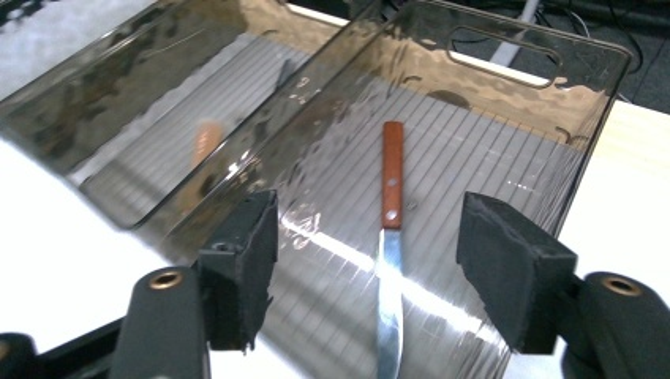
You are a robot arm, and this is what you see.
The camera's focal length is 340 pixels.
> Tell me how far it is between pixel (203, 231) and the knife seen at (389, 237). Give it in millimetres.
120
> Which is further off, pixel (538, 127) or the knife seen at (389, 237)?
pixel (538, 127)
> From this vantage point, how far off is pixel (26, 209)? Give it in millimetres.
288
> What is the depth value of pixel (127, 103)? Give it in millimetres.
299
> What's the z-distance of pixel (203, 231) from the camera? Give it in millimetres.
183
> Is the distance from the camera to pixel (255, 179) greater than the distance to pixel (171, 98)? Reply YES or NO.
NO.
